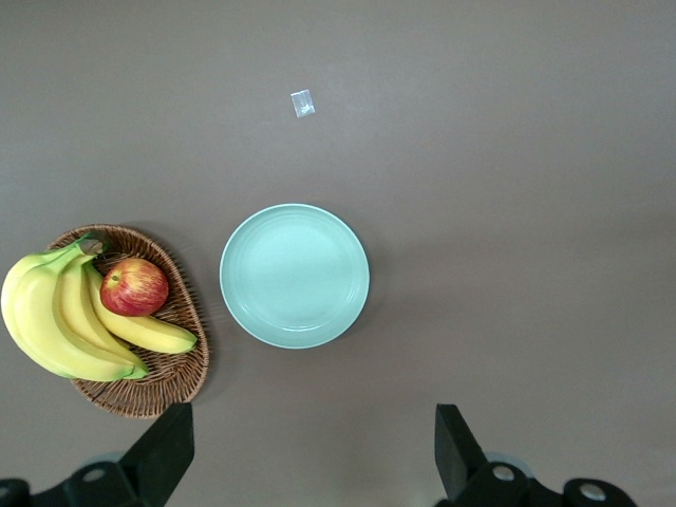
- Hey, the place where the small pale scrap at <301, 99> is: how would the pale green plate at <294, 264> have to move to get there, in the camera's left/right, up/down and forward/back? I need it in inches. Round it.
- 1in to the right, 8in up, 2in back
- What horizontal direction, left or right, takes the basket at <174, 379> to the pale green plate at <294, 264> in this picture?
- Right
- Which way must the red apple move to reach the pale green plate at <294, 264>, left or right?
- Right
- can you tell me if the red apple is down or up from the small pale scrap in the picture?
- Down
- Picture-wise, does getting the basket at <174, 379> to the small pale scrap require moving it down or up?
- Up
